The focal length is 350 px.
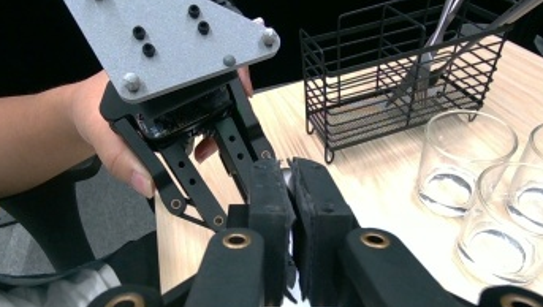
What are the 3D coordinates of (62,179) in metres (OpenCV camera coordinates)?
(-0.244, 0.031, 0.388)

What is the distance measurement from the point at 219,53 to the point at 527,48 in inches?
70.18

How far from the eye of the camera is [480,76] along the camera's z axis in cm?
52.3

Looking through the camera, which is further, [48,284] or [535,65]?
[535,65]

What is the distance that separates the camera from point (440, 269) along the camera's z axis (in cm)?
31.5

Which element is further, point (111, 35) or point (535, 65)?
point (535, 65)

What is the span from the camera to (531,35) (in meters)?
1.445

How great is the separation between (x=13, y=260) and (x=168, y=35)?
140.7cm

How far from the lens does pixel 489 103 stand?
0.477 meters

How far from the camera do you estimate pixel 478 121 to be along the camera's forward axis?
34.1 centimetres

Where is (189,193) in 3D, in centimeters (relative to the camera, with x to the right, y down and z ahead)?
(-4.1, 2.0, 16.8)

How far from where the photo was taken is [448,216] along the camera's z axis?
0.353 meters

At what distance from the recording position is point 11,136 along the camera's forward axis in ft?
0.919

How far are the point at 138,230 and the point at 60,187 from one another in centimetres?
83.7

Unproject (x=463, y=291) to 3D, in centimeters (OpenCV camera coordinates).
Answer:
(16.4, 11.9, 29.9)

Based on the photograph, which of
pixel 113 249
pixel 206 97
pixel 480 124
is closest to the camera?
pixel 206 97

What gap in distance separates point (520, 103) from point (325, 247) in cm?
51.1

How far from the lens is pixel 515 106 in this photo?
0.466m

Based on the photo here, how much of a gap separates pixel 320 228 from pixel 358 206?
314 millimetres

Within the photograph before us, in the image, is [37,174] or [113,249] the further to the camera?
[113,249]

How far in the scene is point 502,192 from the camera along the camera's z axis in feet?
1.083

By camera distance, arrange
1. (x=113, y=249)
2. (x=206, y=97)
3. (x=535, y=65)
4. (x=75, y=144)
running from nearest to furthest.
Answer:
(x=206, y=97), (x=75, y=144), (x=535, y=65), (x=113, y=249)

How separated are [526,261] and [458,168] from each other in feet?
0.278
